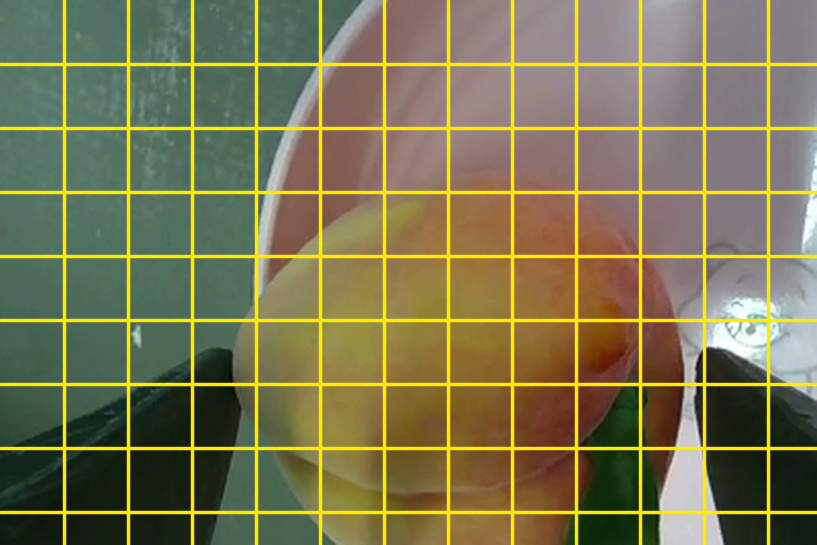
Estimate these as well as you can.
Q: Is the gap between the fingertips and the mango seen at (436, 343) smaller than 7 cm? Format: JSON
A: {"answer": true}
